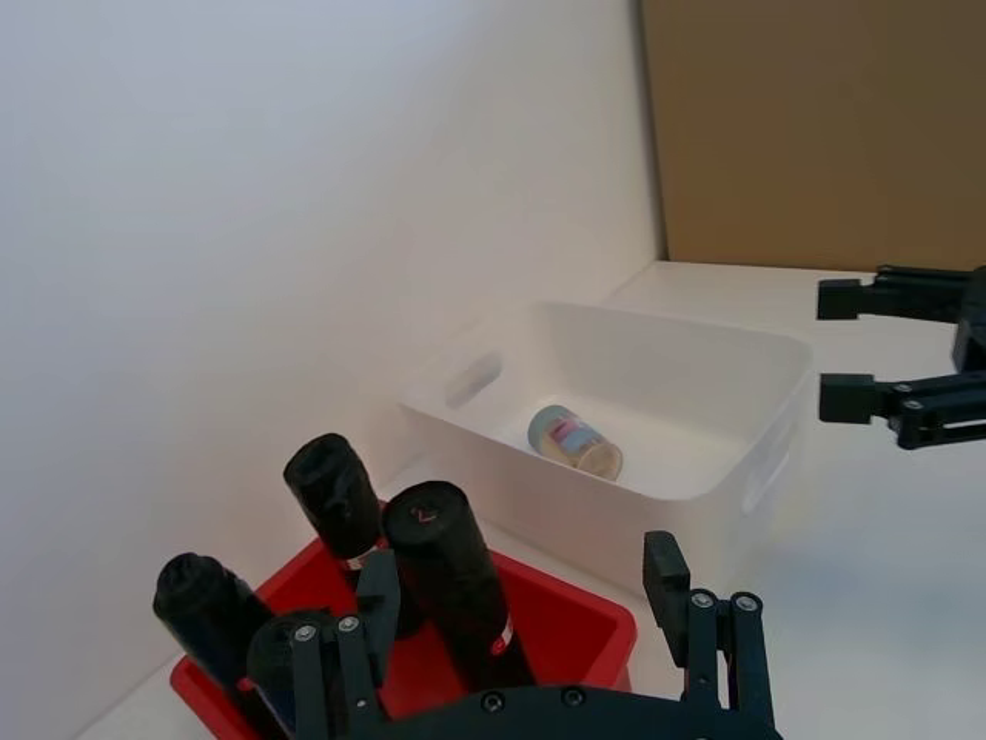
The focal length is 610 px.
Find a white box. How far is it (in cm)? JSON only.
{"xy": [700, 401], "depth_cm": 52.9}
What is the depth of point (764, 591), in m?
0.398
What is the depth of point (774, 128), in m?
0.710
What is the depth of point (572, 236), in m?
0.752
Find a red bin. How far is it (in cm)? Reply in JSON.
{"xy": [580, 635], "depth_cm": 35.5}
